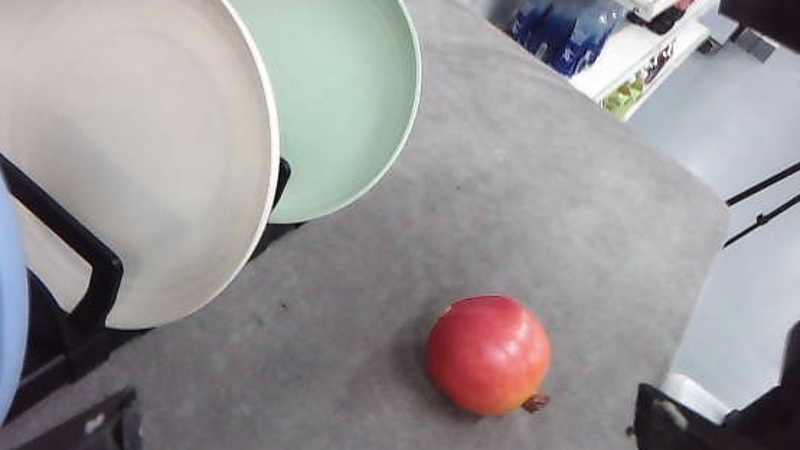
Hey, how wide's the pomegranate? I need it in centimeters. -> around 8.3 cm
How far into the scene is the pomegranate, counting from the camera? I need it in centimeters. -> around 41.2 cm
